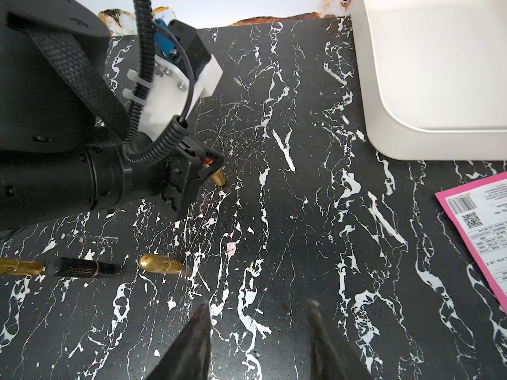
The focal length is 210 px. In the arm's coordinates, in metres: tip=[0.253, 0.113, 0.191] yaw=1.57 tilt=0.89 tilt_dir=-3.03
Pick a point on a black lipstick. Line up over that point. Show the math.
Black lipstick: at (84, 266)
Where the gripper would land: (280, 300)
Offset right in the image: about -0.231 m
Offset up in the image: about 0.032 m
Image right, in the arm's axes = (cos(yaw), sin(yaw)) = (cos(1.57), sin(1.57)) = (0.001, 1.000)
Image up, in the arm's axes = (-sin(yaw), cos(yaw)) = (-1.000, 0.001)
Move = offset right * image right + offset up * image up = -0.231 * (0.001, 1.000) + 0.032 * (-1.000, 0.001) = (-0.032, -0.231) m
Goal = tip + move = (0.253, 0.113) + (-0.032, -0.231) = (0.221, -0.118) m
Length of the move = sqrt((-0.032)^2 + (-0.231)^2) = 0.233 m
Already lined up (within 0.02 m)? 0.233 >= 0.02, so no
